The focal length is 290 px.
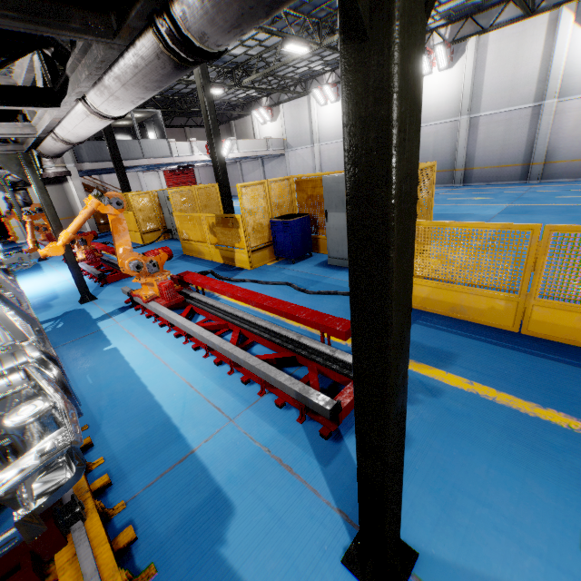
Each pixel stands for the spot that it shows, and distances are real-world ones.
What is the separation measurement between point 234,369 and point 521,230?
13.5 ft

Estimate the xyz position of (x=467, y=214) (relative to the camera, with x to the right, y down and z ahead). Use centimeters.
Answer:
(684, -294, 1126)

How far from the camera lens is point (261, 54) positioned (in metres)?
17.9

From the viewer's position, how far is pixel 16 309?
3168 millimetres

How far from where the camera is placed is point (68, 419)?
206cm

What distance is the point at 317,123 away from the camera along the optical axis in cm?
2525

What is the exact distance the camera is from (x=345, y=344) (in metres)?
4.27

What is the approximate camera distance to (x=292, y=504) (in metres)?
2.33

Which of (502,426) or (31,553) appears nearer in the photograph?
(31,553)

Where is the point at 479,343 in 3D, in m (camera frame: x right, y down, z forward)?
(2.56, 0.72, 3.93)

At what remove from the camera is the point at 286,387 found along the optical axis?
307 cm

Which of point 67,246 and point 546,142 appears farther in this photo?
point 546,142

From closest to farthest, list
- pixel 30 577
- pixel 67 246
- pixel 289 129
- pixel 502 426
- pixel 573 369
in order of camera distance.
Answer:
pixel 30 577, pixel 502 426, pixel 573 369, pixel 67 246, pixel 289 129

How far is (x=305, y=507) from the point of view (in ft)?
7.54

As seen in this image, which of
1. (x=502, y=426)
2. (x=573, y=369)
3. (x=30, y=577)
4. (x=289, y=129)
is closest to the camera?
(x=30, y=577)

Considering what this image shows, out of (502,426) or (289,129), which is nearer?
(502,426)

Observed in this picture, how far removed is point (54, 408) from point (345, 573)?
2348 mm

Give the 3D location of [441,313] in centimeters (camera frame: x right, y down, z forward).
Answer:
(245, 38, 471)

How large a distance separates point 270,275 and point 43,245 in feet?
55.4

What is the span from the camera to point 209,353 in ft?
14.7

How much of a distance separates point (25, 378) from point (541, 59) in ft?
77.3

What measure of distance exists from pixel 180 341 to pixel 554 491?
4.76 m

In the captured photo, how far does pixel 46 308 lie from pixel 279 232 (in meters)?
6.12
